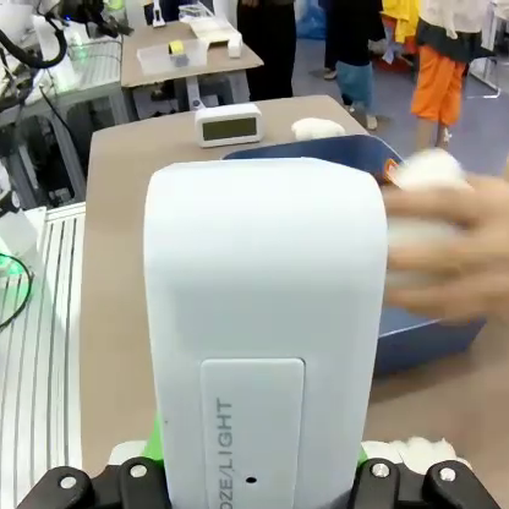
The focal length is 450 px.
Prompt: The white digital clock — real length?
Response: 13.0 centimetres end to end.

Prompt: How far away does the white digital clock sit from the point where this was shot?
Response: 83.9 centimetres.

